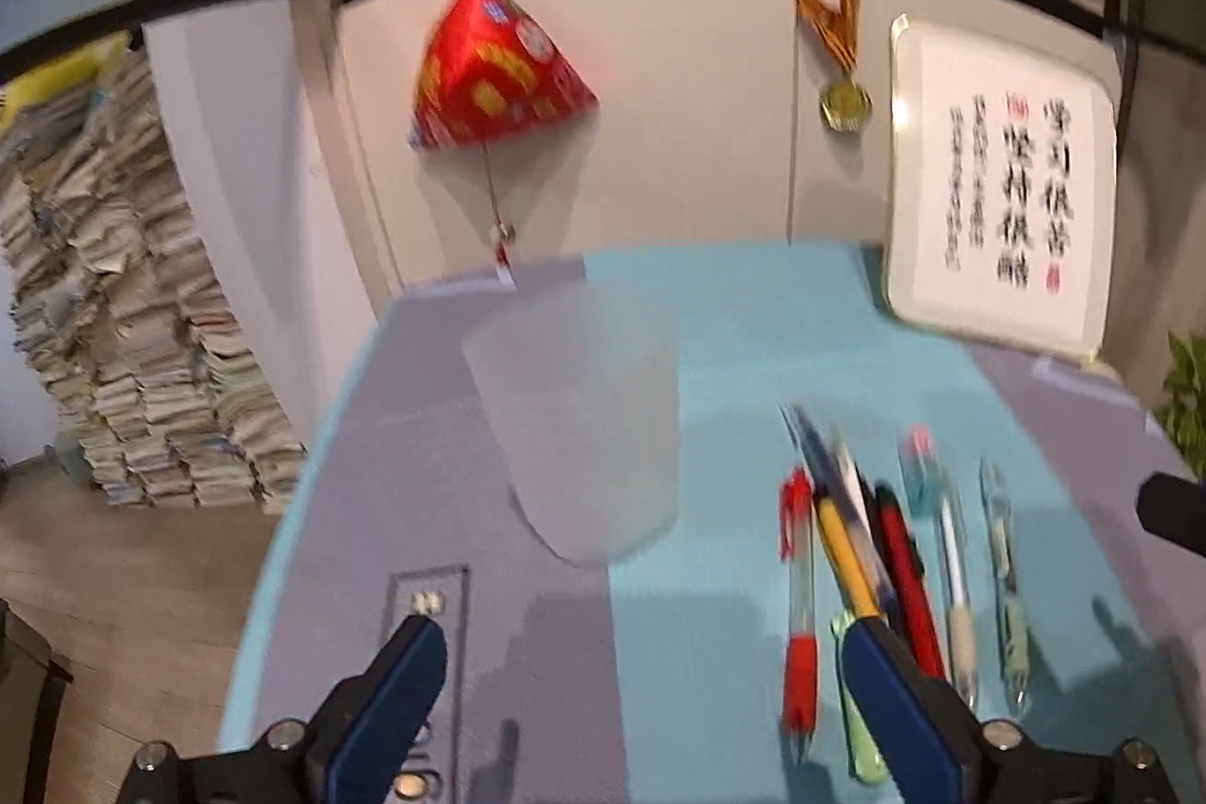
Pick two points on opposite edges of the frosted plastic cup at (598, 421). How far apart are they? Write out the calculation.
Actual size ≈ 11.1 cm
Edge pixels: (552, 292), (643, 543)
Size in the image = √((643 - 552)² + (543 - 292)²) = 267 px
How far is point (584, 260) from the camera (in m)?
0.44
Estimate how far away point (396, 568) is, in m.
0.23
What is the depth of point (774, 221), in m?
0.63
